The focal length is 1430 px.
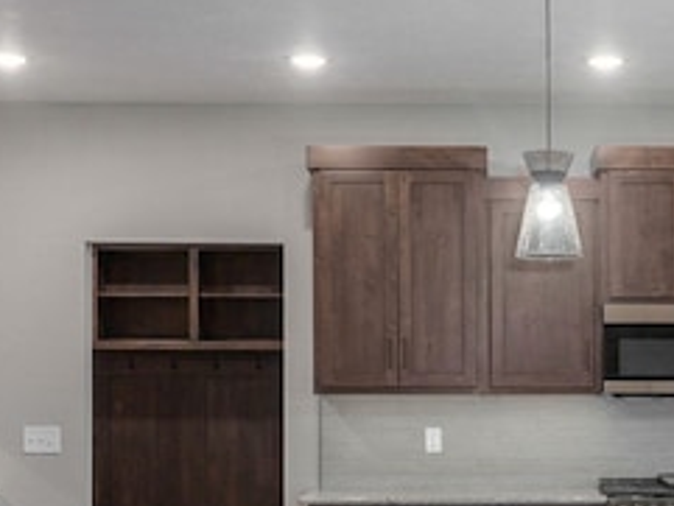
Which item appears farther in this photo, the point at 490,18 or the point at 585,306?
the point at 585,306

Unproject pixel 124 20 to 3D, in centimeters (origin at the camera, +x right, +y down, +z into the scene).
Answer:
(-72, -79, 516)

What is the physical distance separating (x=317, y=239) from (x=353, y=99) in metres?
0.69

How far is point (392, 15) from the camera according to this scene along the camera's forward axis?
4.99m

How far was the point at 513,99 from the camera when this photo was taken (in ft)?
20.8

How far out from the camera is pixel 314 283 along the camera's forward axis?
6.18 m

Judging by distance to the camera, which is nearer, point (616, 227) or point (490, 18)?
point (490, 18)

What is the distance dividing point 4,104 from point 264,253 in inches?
74.7

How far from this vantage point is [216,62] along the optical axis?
577cm

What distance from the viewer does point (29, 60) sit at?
5.82 m

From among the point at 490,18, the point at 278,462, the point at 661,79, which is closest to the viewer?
the point at 490,18

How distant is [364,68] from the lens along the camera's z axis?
5.80m

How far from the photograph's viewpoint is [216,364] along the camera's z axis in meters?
8.09

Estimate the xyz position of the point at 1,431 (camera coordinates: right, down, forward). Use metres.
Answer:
(-1.48, 0.80, 6.54)

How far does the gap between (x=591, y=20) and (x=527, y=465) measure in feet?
7.23

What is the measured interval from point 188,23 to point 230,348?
2929 mm

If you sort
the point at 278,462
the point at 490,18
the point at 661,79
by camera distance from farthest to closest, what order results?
the point at 278,462 → the point at 661,79 → the point at 490,18

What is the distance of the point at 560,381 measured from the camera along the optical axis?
19.8 feet

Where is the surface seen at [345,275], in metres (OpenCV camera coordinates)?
(0.04, 0.10, 6.13)

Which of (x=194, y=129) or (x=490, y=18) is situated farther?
(x=194, y=129)

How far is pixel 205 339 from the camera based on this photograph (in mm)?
8074

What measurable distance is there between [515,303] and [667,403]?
866 mm

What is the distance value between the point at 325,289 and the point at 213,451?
2.23m
